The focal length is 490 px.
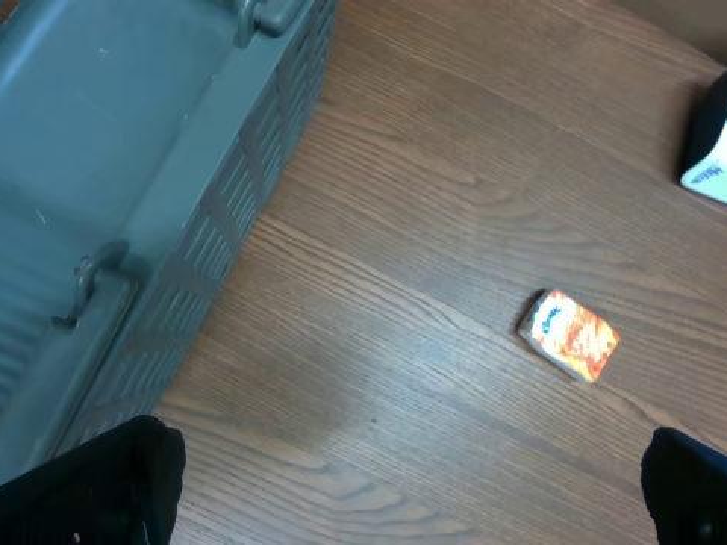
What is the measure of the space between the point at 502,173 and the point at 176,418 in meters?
0.353

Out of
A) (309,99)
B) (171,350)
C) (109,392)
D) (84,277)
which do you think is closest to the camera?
(84,277)

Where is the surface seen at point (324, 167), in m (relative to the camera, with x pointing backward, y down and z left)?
(-0.444, -0.094, 0.033)

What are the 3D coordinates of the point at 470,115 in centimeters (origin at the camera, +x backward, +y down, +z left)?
(-46.3, -15.0, -10.2)

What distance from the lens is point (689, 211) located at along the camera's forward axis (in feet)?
1.525

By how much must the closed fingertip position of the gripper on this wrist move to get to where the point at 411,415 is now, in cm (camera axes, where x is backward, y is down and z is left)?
(-32.0, 8.7, -3.3)

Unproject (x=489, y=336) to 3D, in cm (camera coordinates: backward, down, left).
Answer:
(-43.0, 5.7, -11.3)

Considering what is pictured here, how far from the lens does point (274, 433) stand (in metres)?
0.406

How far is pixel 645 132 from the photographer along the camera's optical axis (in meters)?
0.475

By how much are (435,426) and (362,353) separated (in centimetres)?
8.8

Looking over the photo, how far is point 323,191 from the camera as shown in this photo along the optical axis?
0.440 m

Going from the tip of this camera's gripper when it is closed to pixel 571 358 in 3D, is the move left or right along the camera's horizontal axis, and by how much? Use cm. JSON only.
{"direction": "right", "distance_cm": 16.8}

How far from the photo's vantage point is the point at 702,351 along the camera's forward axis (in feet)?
1.451

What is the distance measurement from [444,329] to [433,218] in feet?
0.328

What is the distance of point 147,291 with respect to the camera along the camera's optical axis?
0.593 feet

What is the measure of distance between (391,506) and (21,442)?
31.7cm

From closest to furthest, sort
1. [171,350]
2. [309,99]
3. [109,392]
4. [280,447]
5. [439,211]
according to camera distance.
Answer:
[109,392] < [171,350] < [309,99] < [280,447] < [439,211]

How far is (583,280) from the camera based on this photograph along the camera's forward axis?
1.459ft

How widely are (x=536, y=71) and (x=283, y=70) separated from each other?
33.2 cm

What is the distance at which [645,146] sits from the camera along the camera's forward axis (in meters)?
0.472

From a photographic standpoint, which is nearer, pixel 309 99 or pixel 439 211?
pixel 309 99

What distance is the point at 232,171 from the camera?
0.240 meters

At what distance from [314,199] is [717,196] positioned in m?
0.394

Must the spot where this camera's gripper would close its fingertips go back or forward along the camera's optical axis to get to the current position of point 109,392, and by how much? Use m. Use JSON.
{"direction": "forward", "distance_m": 0.129}

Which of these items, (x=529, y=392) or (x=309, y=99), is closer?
(x=309, y=99)

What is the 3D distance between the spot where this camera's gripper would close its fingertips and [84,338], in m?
0.106

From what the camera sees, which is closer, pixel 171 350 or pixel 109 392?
pixel 109 392
